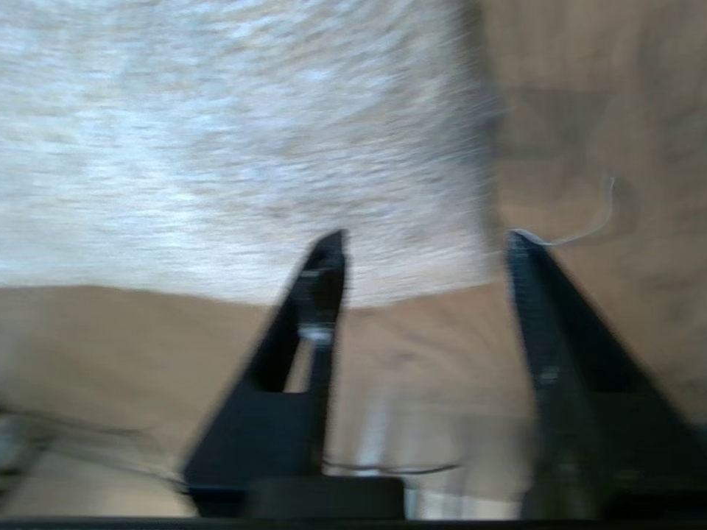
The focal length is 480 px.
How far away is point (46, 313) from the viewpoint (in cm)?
45.6

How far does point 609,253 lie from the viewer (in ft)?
0.702

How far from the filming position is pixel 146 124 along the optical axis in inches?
7.27

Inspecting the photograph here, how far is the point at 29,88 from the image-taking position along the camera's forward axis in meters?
0.178

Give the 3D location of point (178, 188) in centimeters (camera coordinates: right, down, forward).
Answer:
(-7.7, -3.4, 21.7)

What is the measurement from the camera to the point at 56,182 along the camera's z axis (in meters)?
0.230

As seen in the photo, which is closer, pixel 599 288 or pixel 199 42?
pixel 199 42

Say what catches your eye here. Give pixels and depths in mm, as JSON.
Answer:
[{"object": "rug", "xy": [171, 148], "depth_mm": 194}]

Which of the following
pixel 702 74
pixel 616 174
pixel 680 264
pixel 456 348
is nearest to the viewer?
pixel 702 74

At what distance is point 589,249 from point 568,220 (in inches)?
0.93

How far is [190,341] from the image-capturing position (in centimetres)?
46.0

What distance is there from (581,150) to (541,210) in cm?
3.3

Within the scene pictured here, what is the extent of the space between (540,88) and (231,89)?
103 mm

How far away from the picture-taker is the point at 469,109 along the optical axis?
0.159 m

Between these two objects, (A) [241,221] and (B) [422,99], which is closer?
(B) [422,99]

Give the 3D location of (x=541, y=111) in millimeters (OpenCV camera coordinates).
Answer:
(65, -53, 162)

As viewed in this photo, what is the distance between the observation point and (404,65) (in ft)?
0.479

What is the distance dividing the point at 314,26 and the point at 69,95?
99mm
